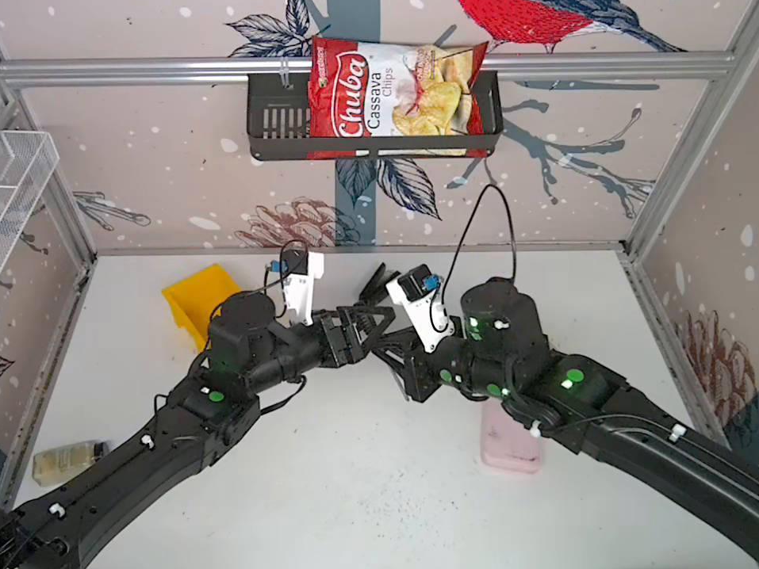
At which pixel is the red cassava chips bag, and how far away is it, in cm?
(367, 98), 89.7 cm
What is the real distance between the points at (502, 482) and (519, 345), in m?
0.448
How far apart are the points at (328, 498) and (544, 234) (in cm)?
74.3
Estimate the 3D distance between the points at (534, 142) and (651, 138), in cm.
21.2
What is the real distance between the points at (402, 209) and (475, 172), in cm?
16.5
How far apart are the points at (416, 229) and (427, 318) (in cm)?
65.5
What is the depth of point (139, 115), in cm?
103.1
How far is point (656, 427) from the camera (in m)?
0.492
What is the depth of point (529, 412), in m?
0.544
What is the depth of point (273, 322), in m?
0.595
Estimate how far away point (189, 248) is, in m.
1.273
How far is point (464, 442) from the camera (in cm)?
95.1
